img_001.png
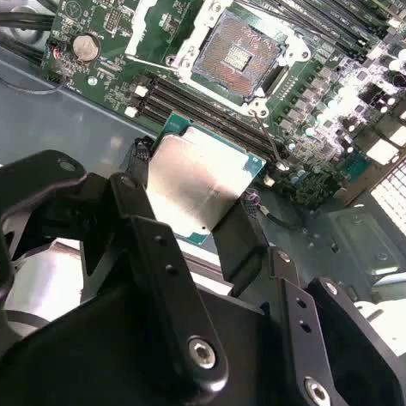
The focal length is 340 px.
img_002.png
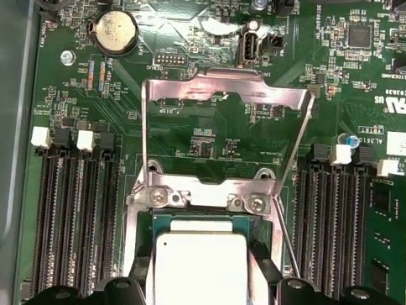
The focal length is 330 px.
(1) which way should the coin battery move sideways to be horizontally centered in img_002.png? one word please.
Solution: right
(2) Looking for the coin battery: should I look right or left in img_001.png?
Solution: left
